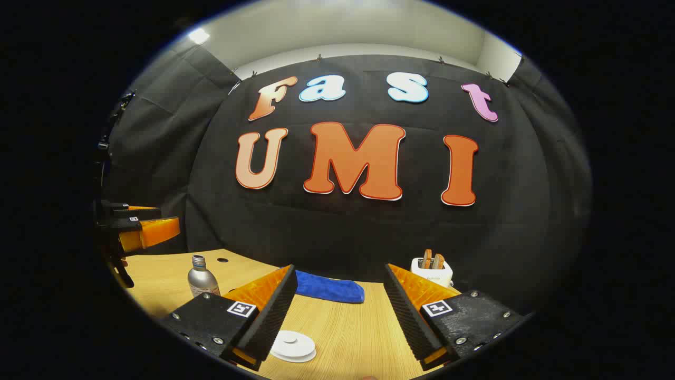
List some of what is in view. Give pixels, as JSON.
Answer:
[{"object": "white lid", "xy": [293, 345]}]

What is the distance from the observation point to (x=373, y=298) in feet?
1.453

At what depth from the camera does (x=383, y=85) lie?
624 millimetres

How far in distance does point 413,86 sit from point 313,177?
2.208 feet

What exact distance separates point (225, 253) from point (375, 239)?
721 millimetres

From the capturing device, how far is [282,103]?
0.750 meters

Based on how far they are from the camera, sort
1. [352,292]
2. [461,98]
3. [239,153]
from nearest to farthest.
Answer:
[352,292], [461,98], [239,153]

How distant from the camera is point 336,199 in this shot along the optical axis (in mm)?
595

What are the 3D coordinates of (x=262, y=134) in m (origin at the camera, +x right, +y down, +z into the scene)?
(-0.379, -0.337, 0.726)

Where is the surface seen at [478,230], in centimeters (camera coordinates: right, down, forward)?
(50.0, 14.6, 44.1)

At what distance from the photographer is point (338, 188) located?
0.596m

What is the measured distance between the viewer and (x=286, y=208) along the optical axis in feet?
2.082

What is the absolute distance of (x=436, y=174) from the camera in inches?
19.74

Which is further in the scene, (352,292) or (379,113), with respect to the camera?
(379,113)

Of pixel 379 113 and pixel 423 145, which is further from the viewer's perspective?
pixel 379 113

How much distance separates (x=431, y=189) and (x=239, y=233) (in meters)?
0.825

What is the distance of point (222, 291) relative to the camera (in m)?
0.331

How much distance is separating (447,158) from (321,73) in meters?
0.857
